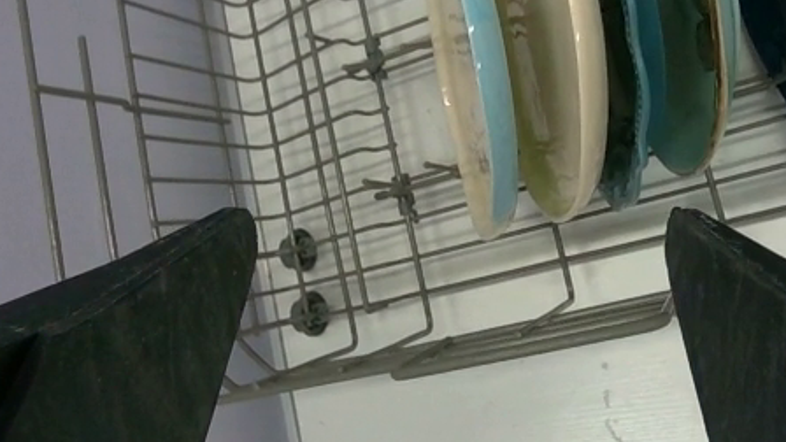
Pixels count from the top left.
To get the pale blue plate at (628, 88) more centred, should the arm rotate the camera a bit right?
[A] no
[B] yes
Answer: B
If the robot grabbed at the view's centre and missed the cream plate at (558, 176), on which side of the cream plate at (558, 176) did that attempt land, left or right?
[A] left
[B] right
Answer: A
